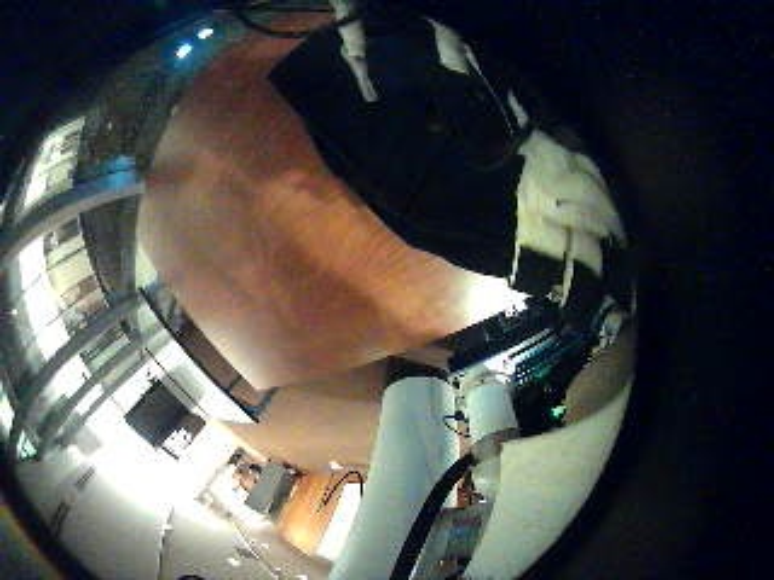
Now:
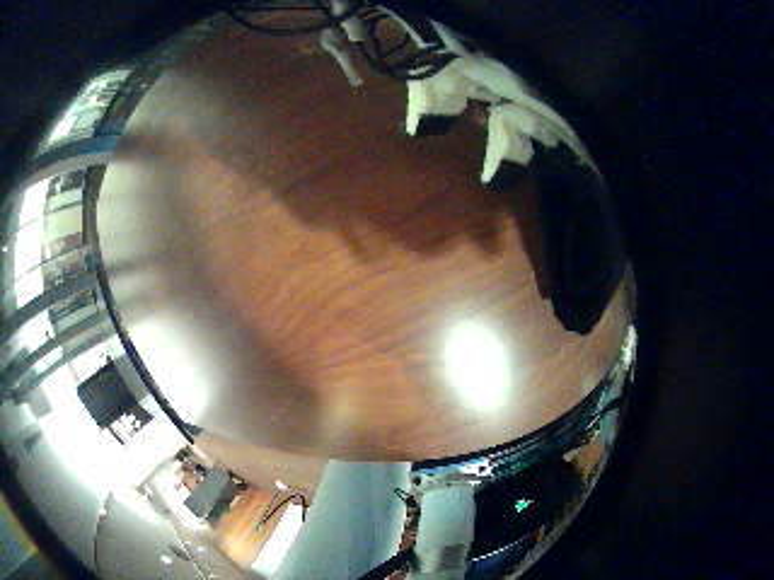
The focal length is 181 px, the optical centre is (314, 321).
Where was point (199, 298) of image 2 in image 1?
[291, 261]
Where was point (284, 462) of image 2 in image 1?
[336, 442]
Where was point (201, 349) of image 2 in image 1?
[291, 297]
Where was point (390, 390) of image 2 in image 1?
[408, 278]
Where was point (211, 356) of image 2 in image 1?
[299, 299]
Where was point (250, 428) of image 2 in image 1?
[327, 352]
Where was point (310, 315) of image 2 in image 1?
[361, 249]
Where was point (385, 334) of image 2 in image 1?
[397, 248]
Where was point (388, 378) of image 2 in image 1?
[405, 271]
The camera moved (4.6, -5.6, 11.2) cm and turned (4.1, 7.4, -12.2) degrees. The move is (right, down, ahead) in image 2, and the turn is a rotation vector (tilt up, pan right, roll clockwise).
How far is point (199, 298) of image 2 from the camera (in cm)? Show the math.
Same point in image 1: (291, 261)
Lens distortion: too large to triangulate
Depth by eye ≈ 13.1 cm
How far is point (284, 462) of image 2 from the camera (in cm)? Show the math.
Same point in image 1: (336, 442)
Lens distortion: too large to triangulate
Depth by eye ≈ 194.9 cm
